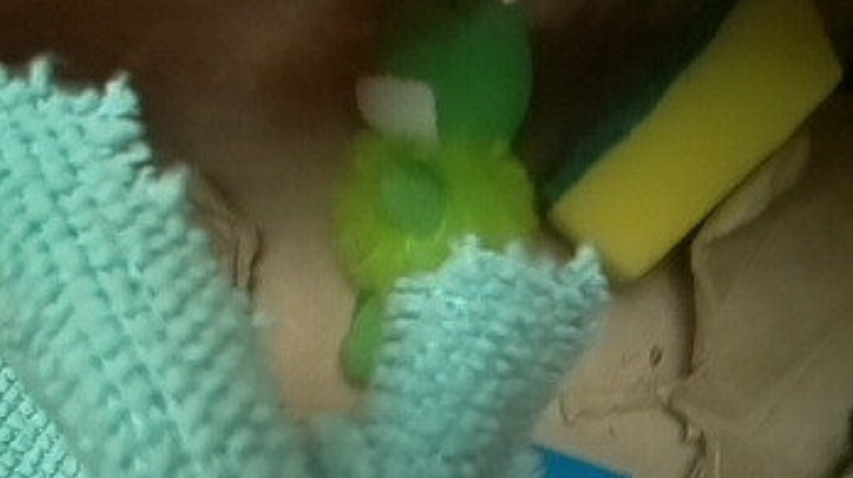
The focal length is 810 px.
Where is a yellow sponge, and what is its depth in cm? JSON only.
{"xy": [751, 72], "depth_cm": 14.9}
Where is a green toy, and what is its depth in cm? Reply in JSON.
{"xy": [435, 180], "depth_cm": 16.0}
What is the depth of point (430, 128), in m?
0.162
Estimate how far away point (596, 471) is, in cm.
17.7
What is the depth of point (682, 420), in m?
0.192
